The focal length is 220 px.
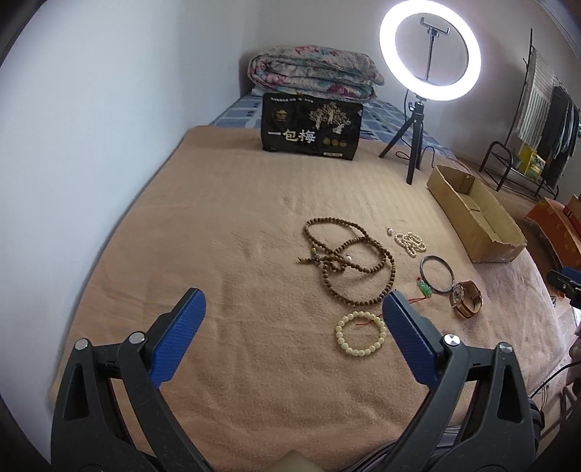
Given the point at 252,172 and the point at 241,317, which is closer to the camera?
the point at 241,317

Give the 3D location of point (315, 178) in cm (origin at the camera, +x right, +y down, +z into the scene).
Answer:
(4.8, -10.2, 44.7)

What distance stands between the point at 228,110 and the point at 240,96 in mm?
338

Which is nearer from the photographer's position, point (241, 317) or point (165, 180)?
point (241, 317)

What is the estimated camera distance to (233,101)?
96.5 centimetres

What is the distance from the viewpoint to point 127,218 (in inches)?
12.61

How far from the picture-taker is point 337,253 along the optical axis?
0.30 metres

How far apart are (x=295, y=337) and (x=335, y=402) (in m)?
0.09

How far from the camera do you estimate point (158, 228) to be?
31.3cm

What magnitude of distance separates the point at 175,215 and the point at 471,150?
8.202 feet

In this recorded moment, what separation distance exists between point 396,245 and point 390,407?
241 millimetres

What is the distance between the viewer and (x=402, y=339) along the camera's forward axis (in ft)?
0.28

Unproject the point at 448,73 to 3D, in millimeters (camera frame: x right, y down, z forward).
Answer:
(362, -358, 321)

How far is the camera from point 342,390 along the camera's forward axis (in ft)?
0.60

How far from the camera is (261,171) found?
453 millimetres

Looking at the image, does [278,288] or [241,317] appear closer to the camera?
[241,317]

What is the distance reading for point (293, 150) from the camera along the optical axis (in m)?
0.52

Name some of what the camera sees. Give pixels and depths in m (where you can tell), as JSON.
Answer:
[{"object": "cream bead bracelet", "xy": [360, 335]}, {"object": "tan blanket", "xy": [225, 225], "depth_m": 0.332}, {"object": "empty cardboard box", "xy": [476, 222], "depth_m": 0.297}, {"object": "red-strapped watch", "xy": [467, 303], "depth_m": 0.252}, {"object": "dark metal bangle", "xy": [438, 274]}, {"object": "black printed bag", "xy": [311, 133], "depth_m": 0.492}]
